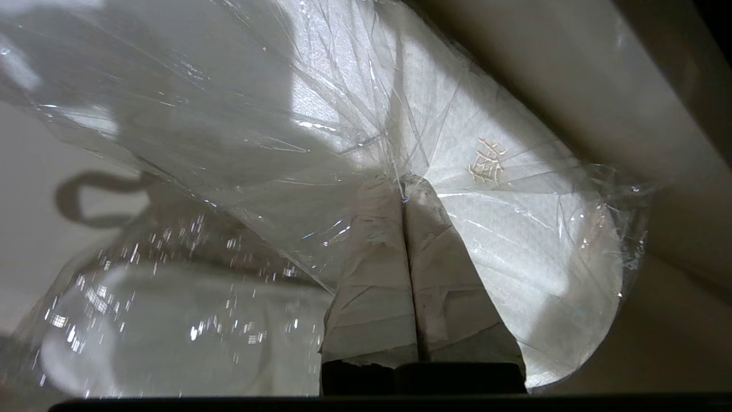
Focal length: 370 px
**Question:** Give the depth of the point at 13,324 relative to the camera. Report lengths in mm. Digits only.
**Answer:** 172

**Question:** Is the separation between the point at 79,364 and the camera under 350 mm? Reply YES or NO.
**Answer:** YES

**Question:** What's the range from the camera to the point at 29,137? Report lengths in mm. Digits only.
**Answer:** 154

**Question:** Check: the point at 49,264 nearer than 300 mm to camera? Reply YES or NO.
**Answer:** YES

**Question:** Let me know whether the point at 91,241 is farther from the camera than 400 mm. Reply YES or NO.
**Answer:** NO

